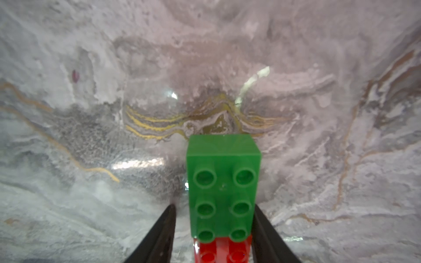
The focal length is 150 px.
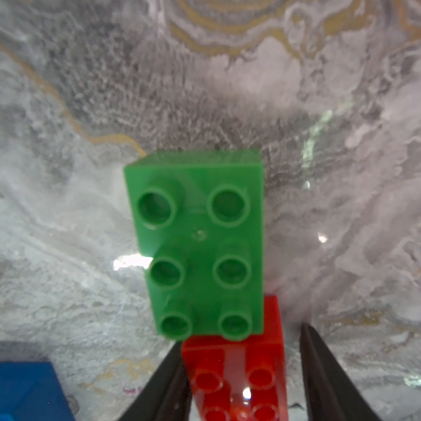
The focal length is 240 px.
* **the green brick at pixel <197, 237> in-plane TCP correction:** Left: 1 cm, up: 6 cm.
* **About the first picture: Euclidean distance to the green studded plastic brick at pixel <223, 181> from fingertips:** 4 cm.
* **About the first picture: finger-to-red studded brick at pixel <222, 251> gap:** 2 cm.
